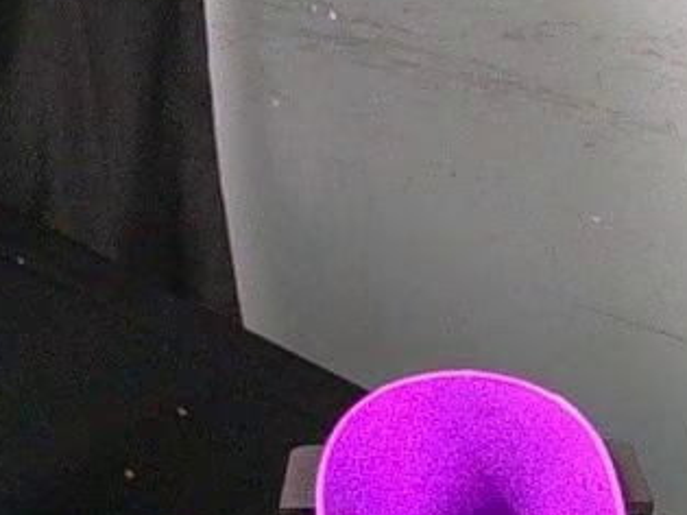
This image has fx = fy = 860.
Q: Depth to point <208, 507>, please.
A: 50.2 cm
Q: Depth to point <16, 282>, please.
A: 72.5 cm
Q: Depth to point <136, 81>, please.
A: 96.0 cm
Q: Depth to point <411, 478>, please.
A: 16.8 cm
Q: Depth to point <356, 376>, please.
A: 105.4 cm
